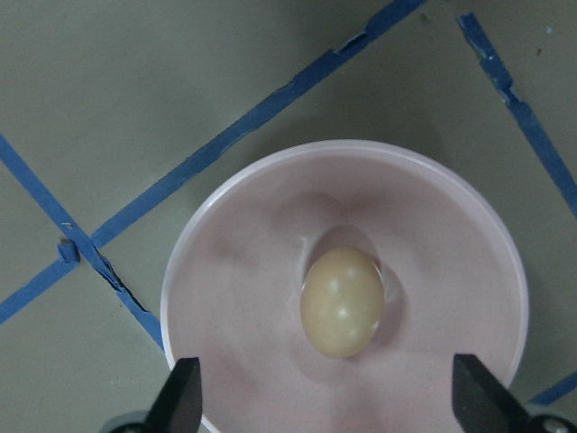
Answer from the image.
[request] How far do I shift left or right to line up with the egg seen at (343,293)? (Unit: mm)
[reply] right by 13 millimetres
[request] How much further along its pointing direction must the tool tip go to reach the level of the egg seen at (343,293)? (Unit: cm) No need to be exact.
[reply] about 5 centimetres
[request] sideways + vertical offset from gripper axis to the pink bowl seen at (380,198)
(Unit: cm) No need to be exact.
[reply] right by 3 centimetres and up by 6 centimetres
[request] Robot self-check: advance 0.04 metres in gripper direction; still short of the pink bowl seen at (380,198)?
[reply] yes
